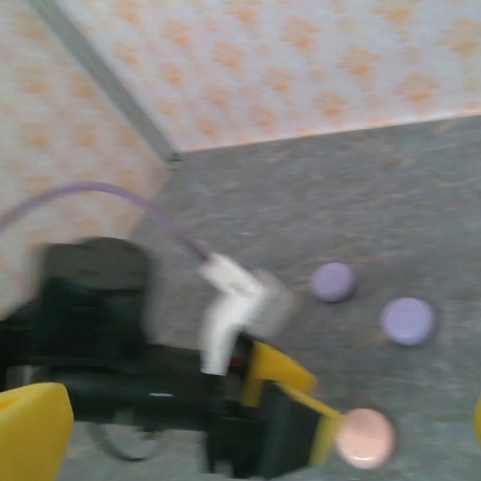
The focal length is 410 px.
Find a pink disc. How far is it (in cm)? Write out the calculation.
Position in the image: (365, 437)
Opposite edges: (366, 409), (366, 468)
Size in pixels = 468 - 409 = 59 px
True size ≈ 4.8 cm
Depth = focal length × true size / size in pixels = 410 × 4.8 / 59 = 33.4 cm
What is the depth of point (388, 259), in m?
0.479
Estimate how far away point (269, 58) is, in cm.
65.0
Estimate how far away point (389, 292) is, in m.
0.452
